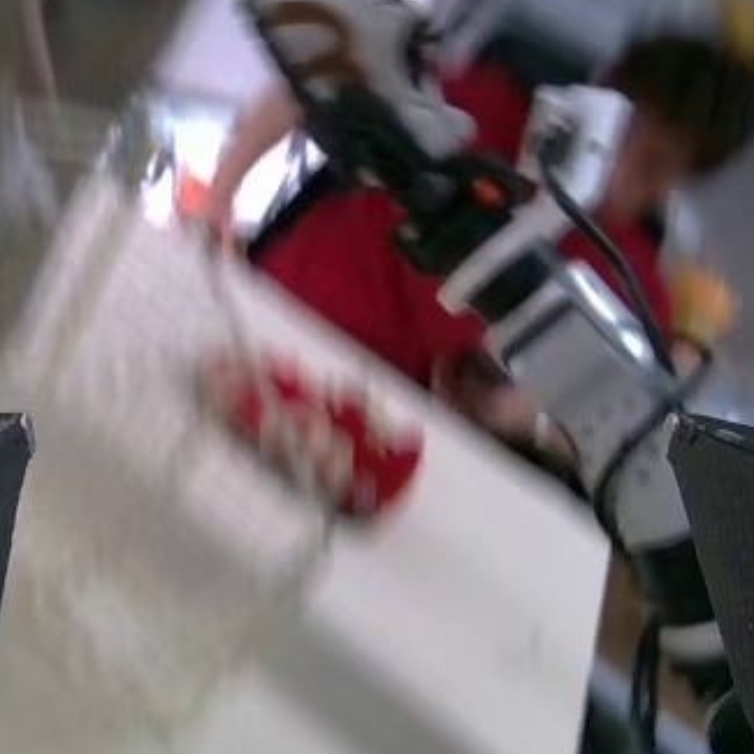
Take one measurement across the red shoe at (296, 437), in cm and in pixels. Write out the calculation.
Actual size ≈ 5.6 cm
Edge pixels: (277, 468), (329, 389)
Apparent size = √((329 − 277)² + (468 − 389)²) = 95 px
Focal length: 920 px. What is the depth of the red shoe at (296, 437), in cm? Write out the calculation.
Distance from the camera = focal length × actual size ÷ apparent size = 920 × 5.6 ÷ 95 = 54.2 cm
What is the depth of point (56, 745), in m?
0.30
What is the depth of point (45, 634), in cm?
34.0
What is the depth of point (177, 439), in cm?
50.5
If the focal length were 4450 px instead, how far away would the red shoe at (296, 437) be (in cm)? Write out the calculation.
Distance from the camera = focal length × actual size ÷ apparent size = 4450 × 5.6 ÷ 95 = 262.3 cm
